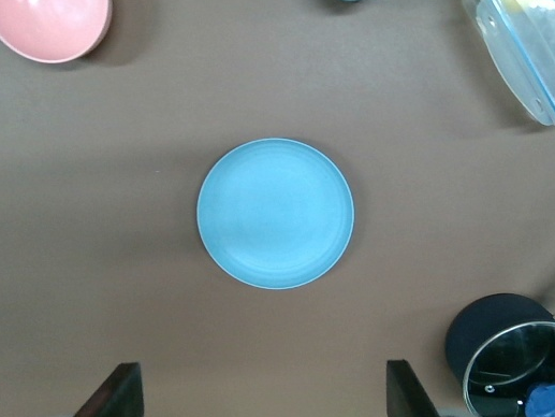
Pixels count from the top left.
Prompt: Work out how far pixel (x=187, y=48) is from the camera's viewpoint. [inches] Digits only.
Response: 20.0

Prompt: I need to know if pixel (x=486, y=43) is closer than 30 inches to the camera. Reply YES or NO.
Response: YES

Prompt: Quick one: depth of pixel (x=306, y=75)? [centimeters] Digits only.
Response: 50.9

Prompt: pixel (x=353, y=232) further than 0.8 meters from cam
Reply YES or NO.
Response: NO

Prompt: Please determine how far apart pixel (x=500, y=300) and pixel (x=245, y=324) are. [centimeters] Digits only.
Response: 35.6

